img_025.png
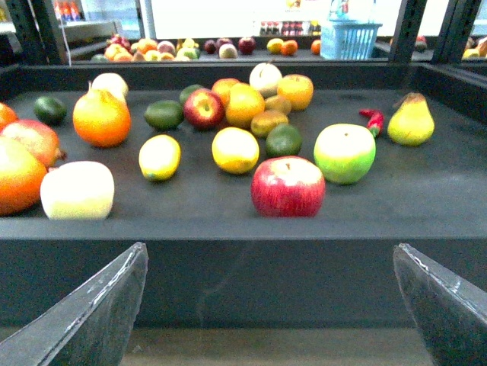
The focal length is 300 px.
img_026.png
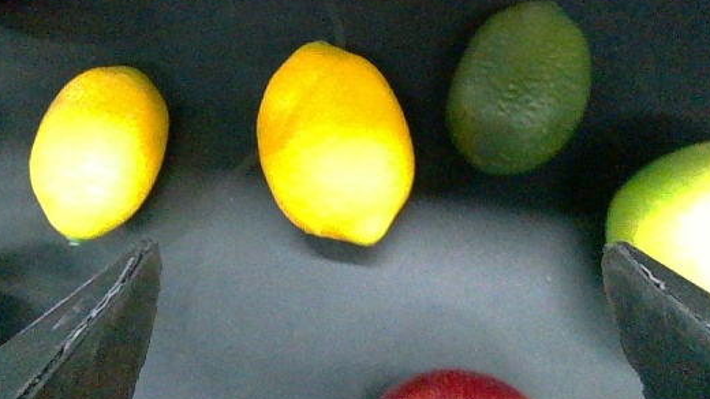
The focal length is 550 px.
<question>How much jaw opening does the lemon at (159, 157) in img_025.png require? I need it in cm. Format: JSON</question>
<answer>{"estimate_cm": 6.1}</answer>
